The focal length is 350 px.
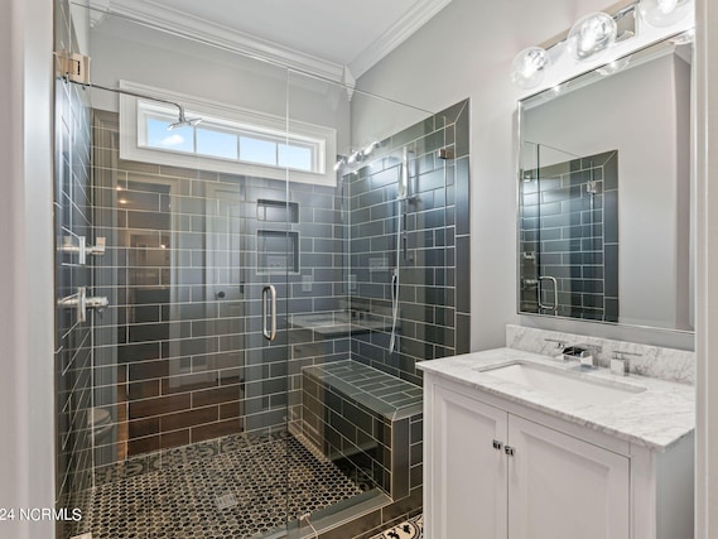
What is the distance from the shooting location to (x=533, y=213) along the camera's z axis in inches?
67.0

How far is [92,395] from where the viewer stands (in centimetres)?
210

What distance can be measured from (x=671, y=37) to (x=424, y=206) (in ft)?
4.35

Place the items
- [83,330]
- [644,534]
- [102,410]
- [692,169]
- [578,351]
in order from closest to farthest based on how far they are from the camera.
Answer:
1. [644,534]
2. [692,169]
3. [578,351]
4. [83,330]
5. [102,410]

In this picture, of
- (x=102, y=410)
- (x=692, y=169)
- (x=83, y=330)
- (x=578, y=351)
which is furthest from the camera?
(x=102, y=410)

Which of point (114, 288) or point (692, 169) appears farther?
point (114, 288)

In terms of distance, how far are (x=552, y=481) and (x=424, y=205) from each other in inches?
64.2

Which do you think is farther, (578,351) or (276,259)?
(276,259)

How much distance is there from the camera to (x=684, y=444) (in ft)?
2.89

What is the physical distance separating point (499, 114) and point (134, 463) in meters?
2.88

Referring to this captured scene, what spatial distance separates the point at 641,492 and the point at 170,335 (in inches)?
96.2

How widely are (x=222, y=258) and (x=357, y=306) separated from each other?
974 mm

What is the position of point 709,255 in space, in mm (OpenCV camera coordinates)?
(356, -14, 344)

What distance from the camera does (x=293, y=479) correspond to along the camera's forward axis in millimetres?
2089

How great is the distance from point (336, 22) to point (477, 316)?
2.20m

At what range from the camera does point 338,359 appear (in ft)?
8.06

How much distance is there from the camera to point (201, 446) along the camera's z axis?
2.33m

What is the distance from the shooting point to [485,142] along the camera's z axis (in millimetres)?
1912

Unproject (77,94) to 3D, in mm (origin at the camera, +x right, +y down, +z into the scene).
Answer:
(-1258, -787, 1638)

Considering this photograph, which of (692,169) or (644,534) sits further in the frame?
(692,169)

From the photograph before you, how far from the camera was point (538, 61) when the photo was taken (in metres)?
1.60

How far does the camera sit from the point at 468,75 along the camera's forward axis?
2006mm

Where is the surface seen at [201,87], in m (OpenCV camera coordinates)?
(-1.01, -1.16, 2.31)
